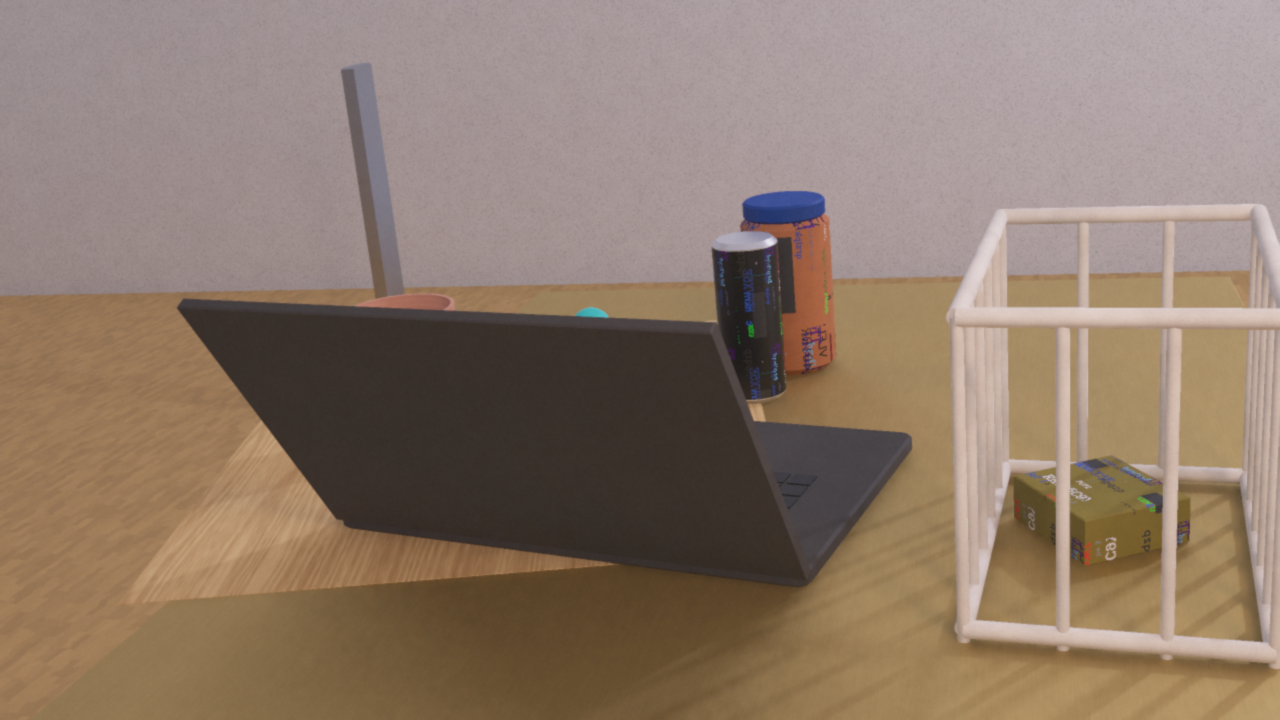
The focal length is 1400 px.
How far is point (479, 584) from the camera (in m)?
0.870
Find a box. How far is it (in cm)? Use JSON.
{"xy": [1100, 509], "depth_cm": 82.3}
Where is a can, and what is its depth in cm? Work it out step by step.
Location: (751, 311)
Edges: (743, 232), (754, 403)
Size in pixels = √((754 − 743)² + (403 − 232)²) = 171 px
True size ≈ 13.9 cm
Distance from the camera = focal length × true size / size in pixels = 1400 × 13.9 / 171 = 113.8 cm
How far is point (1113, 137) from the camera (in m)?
3.921
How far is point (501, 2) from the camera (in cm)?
426.9
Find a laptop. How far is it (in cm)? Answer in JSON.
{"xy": [547, 435], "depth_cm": 79.5}
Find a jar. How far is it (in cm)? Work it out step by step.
Location: (800, 273)
Edges: (783, 191), (792, 374)
Size in pixels = √((792 − 783)² + (374 − 191)²) = 183 px
True size ≈ 15.6 cm
Distance from the camera = focal length × true size / size in pixels = 1400 × 15.6 / 183 = 119.3 cm
